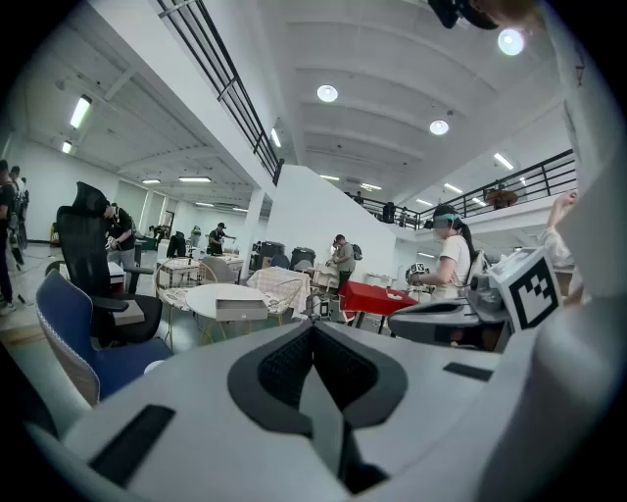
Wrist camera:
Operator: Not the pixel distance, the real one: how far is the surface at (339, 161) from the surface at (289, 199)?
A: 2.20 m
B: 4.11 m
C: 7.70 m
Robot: B
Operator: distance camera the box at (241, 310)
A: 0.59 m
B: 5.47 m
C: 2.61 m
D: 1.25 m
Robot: A
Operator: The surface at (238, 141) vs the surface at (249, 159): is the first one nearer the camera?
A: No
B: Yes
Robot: B
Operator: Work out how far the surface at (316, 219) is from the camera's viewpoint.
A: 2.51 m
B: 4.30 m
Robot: B
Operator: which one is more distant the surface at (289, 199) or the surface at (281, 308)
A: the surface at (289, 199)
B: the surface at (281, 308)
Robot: A
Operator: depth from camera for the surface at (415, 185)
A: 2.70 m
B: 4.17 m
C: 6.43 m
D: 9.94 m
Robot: C
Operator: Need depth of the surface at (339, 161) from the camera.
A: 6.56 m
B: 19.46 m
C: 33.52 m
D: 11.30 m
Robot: A
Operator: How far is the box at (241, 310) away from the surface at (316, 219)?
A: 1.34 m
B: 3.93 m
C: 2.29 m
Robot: B
